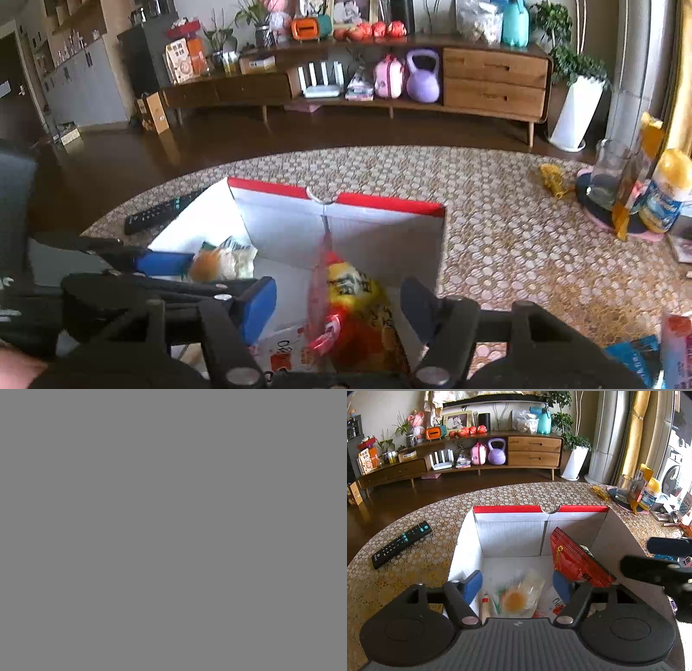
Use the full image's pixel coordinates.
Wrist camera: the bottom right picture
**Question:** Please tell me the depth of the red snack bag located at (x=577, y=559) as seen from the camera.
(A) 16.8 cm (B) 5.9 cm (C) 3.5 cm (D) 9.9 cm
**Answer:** (A) 16.8 cm

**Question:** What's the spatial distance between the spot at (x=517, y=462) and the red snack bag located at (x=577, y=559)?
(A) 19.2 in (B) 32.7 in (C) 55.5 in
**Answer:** (C) 55.5 in

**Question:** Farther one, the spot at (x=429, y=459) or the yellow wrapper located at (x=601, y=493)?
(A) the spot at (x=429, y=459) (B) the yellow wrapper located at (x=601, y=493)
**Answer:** (A) the spot at (x=429, y=459)

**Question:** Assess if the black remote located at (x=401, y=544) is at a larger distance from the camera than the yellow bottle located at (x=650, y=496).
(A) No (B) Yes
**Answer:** (A) No

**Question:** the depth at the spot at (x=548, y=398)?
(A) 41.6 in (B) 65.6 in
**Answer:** (A) 41.6 in

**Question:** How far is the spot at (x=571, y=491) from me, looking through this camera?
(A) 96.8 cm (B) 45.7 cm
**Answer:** (B) 45.7 cm

